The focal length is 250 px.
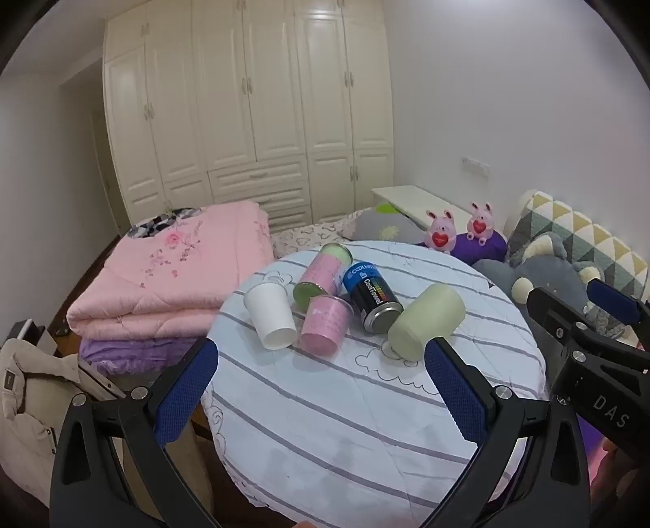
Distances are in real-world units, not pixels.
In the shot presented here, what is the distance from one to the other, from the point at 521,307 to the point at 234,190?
194.4cm

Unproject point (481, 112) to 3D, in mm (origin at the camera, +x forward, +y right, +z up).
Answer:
(974, 903, 858)

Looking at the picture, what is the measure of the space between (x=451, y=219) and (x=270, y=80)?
5.346 ft

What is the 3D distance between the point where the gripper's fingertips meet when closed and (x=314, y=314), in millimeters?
209

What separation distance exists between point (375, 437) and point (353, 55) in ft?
7.423

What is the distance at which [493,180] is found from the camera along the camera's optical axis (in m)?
1.071

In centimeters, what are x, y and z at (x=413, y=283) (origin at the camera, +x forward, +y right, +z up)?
(45.4, 18.1, -3.1)

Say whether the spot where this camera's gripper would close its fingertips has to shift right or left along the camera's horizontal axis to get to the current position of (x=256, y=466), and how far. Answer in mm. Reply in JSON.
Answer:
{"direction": "left", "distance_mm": 67}

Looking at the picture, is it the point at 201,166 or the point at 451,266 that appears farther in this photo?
the point at 201,166

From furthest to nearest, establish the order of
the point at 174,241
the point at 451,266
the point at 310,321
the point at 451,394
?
the point at 174,241
the point at 451,266
the point at 310,321
the point at 451,394

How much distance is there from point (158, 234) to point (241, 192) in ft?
2.812

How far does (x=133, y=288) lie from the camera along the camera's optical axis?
755mm

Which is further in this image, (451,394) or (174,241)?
(174,241)

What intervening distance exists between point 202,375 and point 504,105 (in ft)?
4.905

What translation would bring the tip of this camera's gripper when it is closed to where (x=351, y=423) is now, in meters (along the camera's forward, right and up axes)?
(0.117, 0.038, -0.146)

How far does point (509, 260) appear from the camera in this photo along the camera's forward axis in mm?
804

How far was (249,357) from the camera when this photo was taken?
1.115 ft

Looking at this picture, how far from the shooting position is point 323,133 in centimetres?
178.6

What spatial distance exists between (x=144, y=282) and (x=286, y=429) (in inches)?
32.78

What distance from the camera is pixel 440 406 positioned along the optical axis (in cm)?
24.6

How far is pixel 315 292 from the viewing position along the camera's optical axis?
38.4cm

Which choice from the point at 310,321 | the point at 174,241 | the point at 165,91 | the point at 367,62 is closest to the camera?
the point at 310,321

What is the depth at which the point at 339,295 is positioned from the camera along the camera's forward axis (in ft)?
1.465

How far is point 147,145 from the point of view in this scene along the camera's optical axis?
1.425m

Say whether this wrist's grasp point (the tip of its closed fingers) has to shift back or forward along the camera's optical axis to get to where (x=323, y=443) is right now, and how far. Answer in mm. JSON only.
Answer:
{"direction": "forward", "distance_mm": 98}

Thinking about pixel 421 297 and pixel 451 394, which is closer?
pixel 451 394

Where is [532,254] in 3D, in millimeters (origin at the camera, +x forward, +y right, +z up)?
(658, 773, 44)
